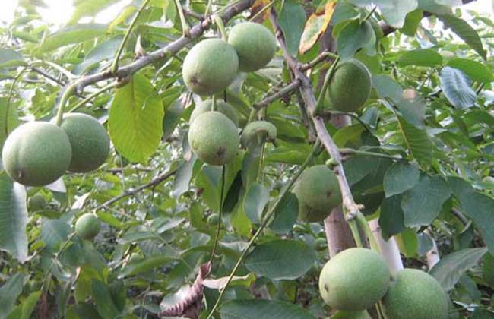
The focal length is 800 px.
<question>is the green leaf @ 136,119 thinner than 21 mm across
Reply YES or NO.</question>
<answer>NO.</answer>
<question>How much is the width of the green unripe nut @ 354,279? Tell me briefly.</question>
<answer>Probably around 47 mm.</answer>
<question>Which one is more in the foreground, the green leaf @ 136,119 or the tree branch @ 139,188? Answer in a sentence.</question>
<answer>That's the green leaf.</answer>
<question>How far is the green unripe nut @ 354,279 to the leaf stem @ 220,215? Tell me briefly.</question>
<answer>roughly 199 mm</answer>
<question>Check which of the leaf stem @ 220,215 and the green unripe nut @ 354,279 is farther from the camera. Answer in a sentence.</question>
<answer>The farther one is the leaf stem.</answer>
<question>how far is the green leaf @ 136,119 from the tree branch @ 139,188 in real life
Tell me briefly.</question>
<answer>Roughly 243 mm.</answer>
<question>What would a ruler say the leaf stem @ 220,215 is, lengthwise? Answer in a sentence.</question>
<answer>It comes to about 86 mm.</answer>
